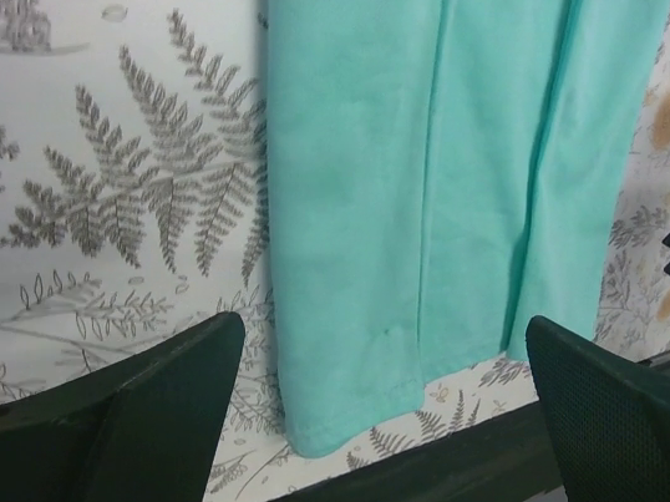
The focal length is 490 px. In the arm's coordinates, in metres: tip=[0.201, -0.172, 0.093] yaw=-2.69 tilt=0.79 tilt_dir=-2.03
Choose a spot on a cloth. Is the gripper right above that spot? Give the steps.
Cloth: pixel (453, 102)
Spot straight below the gripper: (276, 254)
Error right in the image ≈ 0.098 m
Error up in the image ≈ 0.054 m
Image right, in the arm's axes = (cos(yaw), sin(yaw)) = (cos(-2.69), sin(-2.69)) = (-0.900, -0.436)
Image up, in the arm's axes = (-sin(yaw), cos(yaw)) = (0.436, -0.900)
Move = error right * image right + error up * image up = 0.098 * (-0.900, -0.436) + 0.054 * (0.436, -0.900) = (-0.065, -0.091) m
Target = tip + move = (0.201, -0.172) + (-0.065, -0.091) = (0.136, -0.263) m
Length of the move = sqrt((-0.065)^2 + (-0.091)^2) = 0.112 m
Lined up (within 0.02 m)? 0.112 >= 0.02, so no
